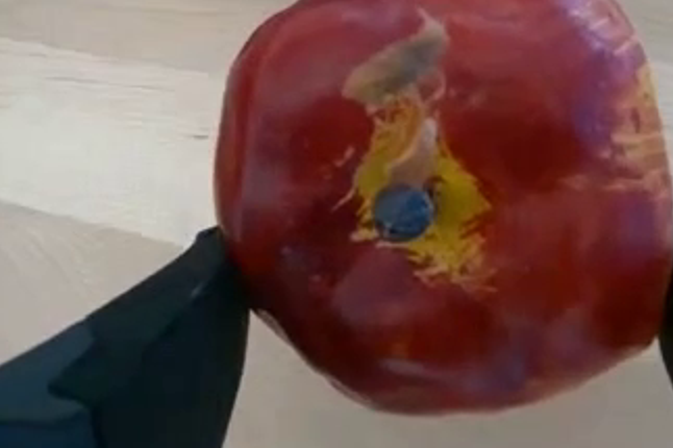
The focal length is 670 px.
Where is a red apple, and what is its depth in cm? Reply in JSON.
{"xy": [442, 184], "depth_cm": 8.4}
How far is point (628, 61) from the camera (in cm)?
8.3
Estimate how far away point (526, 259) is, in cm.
8.3
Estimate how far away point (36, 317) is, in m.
0.186
